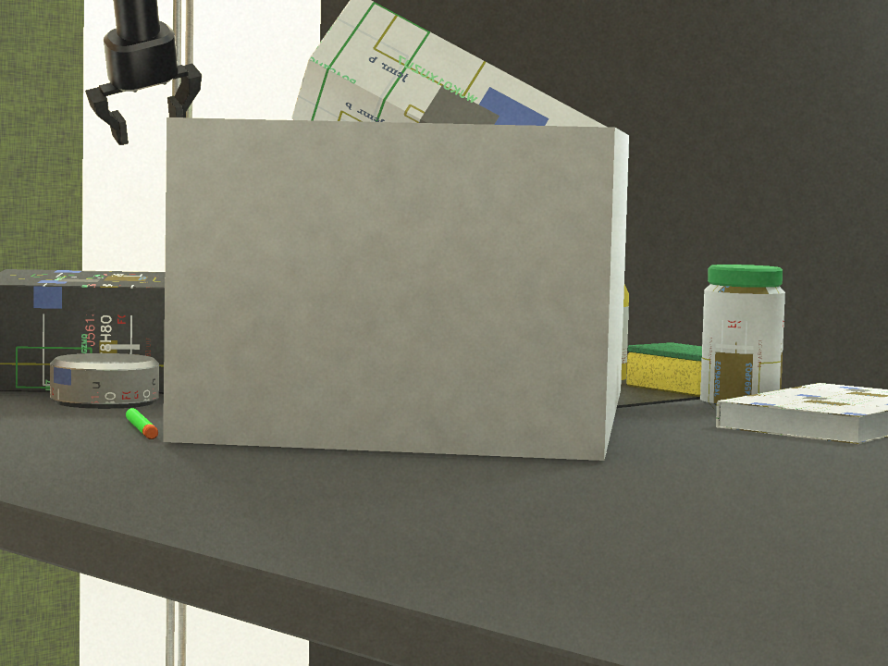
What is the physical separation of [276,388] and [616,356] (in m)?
0.316

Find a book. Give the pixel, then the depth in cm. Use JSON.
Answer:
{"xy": [810, 413], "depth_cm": 142.3}

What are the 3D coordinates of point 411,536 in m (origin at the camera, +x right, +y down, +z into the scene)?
(-0.017, 0.108, 1.022)

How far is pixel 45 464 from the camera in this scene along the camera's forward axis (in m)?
1.222

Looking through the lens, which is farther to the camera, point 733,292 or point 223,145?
point 733,292

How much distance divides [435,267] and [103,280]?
45.0 cm

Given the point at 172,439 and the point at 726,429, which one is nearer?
the point at 172,439

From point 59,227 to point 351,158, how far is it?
1.712m

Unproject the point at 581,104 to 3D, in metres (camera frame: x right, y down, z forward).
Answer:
(0.157, -0.260, 2.204)

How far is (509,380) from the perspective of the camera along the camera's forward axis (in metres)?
1.283

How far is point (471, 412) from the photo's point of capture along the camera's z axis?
128.8 centimetres

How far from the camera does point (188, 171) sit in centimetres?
129.6

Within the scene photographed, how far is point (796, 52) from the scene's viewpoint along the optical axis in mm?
1992

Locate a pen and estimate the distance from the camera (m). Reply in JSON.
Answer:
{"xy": [141, 424], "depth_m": 1.358}

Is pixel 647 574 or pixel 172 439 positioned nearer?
pixel 647 574

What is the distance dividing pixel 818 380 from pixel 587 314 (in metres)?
0.779

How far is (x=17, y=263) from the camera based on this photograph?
2.866m

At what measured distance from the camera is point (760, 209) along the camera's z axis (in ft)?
6.673

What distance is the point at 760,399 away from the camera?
1.484m
